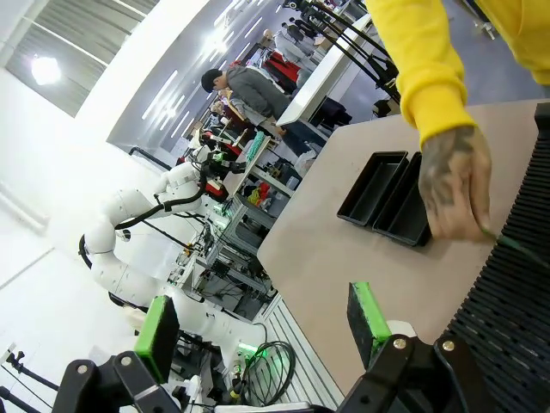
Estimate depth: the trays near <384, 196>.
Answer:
Roughly 0.62 m.
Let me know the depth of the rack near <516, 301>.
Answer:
Roughly 0.27 m.
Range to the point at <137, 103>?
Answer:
Roughly 3.89 m.
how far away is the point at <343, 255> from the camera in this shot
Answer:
Roughly 0.68 m.
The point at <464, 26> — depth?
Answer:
Roughly 2.28 m.
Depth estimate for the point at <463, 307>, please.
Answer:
Roughly 0.34 m.
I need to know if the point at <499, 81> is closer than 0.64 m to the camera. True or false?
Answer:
False.
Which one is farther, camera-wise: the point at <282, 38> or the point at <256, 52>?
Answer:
The point at <256, 52>.
